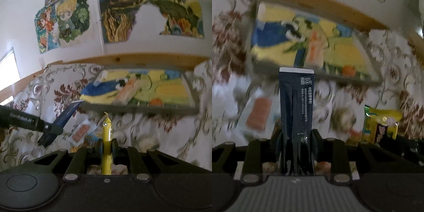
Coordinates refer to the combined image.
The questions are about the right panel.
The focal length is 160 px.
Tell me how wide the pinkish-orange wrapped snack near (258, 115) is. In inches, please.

1.3 in

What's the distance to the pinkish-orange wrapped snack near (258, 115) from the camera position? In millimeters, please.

272 mm

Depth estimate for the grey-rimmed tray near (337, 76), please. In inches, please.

12.8 in

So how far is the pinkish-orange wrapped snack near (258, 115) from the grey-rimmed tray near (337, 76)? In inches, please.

7.1 in

